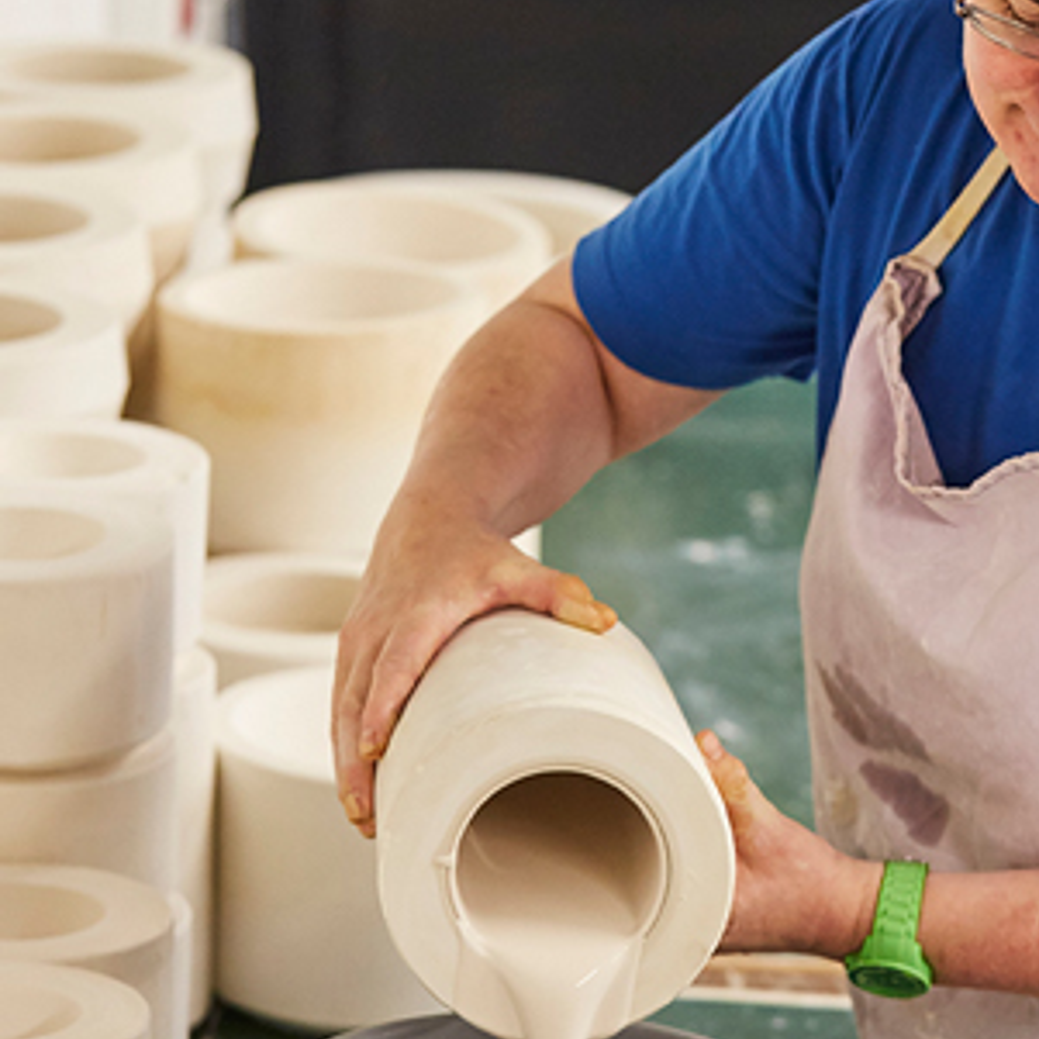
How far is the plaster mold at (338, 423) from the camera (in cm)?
346.9
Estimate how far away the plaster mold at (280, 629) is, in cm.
343.7
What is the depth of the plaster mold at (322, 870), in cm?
319.1
